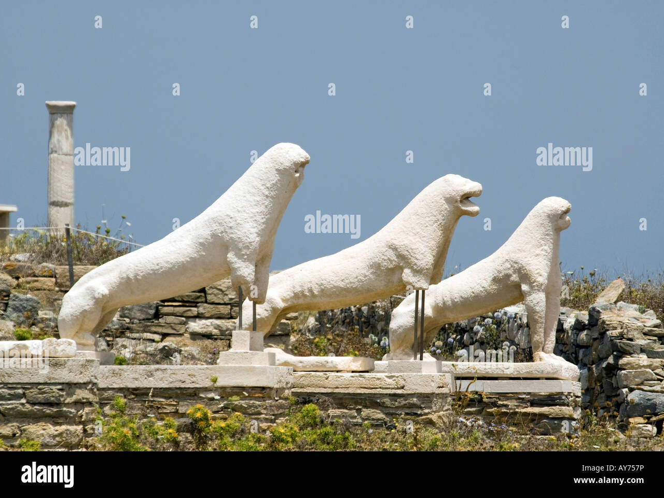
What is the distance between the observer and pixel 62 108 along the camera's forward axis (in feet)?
54.8

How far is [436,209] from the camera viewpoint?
798 cm

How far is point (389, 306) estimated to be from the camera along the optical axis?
41.5ft

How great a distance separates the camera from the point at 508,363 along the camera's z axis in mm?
8929

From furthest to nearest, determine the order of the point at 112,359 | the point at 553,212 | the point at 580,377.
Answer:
the point at 580,377 > the point at 553,212 > the point at 112,359

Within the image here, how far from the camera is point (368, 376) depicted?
7828 mm

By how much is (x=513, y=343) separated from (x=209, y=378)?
238 inches

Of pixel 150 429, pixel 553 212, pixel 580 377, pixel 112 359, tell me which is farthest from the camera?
pixel 580 377

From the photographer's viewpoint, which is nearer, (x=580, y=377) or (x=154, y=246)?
(x=154, y=246)

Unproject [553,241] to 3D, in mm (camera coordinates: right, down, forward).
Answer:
(2324, -73, 9006)

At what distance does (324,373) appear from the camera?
7922 mm

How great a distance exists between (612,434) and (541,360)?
3.39 ft

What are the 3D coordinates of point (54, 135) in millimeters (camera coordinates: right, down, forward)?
(-5363, -2203, 16628)

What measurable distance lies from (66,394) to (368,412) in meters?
2.69

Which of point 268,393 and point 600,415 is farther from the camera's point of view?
point 600,415

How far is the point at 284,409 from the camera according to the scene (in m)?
6.85

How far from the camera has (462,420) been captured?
26.0 ft

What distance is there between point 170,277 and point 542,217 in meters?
4.12

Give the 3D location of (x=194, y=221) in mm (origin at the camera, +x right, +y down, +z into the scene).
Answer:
(-1120, -222, 7016)

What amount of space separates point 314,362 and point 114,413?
2.37 m

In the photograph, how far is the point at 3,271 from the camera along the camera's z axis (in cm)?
1144

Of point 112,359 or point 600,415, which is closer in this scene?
point 112,359
